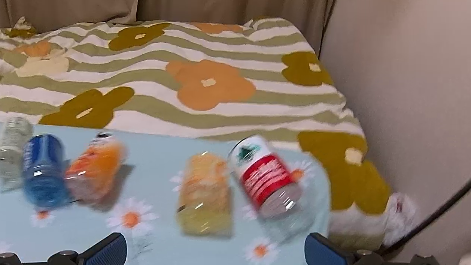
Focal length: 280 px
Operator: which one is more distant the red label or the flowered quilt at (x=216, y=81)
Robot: The flowered quilt is more distant.
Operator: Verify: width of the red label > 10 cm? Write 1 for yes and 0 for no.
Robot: 0
